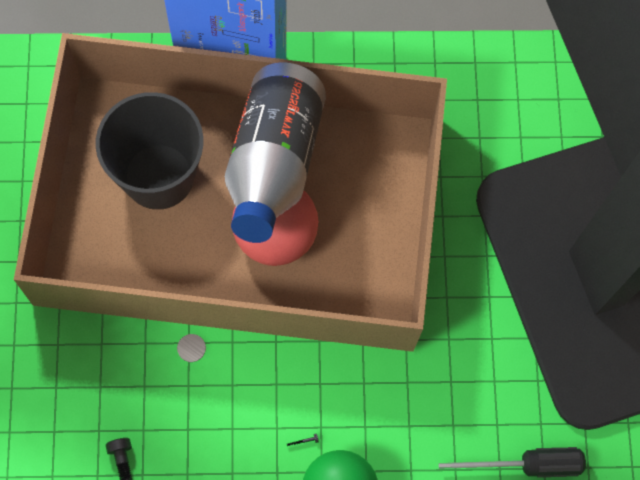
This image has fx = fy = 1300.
**Question:** At what distance from the camera does the screwdriver at pixel (x=537, y=462) appear? Roughly is fine.
**Answer:** ~97 cm

**Question:** what is distance of the bolt at pixel (x=120, y=456) to the camera
Roughly is fine.
**Answer:** ~97 cm

**Question:** does the spot at pixel (x=124, y=28) sit further than 130 cm away from the lens
**Answer:** yes

**Question:** what is distance of the cup at pixel (x=151, y=148) to the camera
Roughly is fine.
**Answer:** ~106 cm

**Question:** Does the bottle at pixel (x=273, y=147) lie beyond 200 cm of the camera?
**Answer:** no

**Question:** camera to the spot at pixel (x=110, y=245) distance pls
Roughly is fine.
**Answer:** ~103 cm

